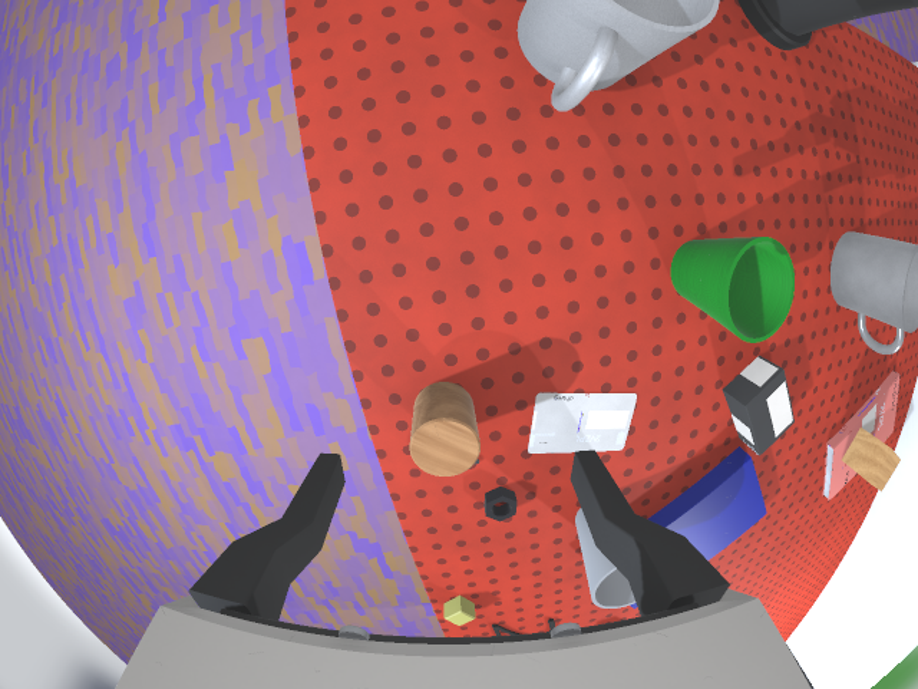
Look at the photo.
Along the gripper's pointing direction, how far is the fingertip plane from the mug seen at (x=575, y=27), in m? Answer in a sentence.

Along the tool axis, the mug seen at (x=575, y=27) sits beyond the tool tip by 0.093 m.

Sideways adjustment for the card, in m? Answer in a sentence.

The side-to-side move that centers the gripper on the card is 0.098 m to the right.

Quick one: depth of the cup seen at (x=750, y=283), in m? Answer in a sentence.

The camera sees the cup seen at (x=750, y=283) at a depth of 0.228 m.

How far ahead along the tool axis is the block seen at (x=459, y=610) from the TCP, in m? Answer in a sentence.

Moving straight along its axis, the tool tip reaches the level of the block seen at (x=459, y=610) after 0.138 m.

